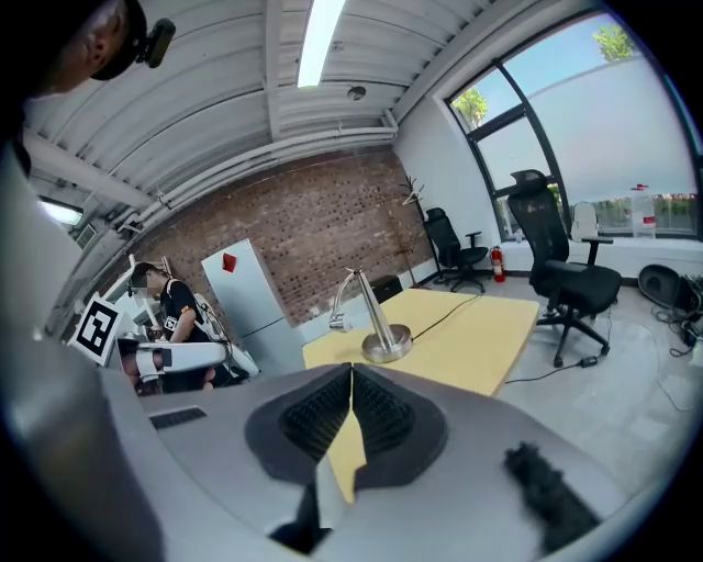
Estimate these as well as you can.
Out of the lamp @ (x=385, y=345) and the spot at (x=363, y=135), closest to the camera is the lamp @ (x=385, y=345).
The picture puts the spot at (x=464, y=277) at a depth of 2.07 meters.
The camera depth at the spot at (x=350, y=426) is 0.26 meters.
Of the spot at (x=333, y=149) and the spot at (x=243, y=316), the one in front from the camera's view is the spot at (x=243, y=316).
The camera is separated from the spot at (x=409, y=160) by 2.35 meters.
The spot at (x=434, y=153) sits 1.91 meters from the camera.
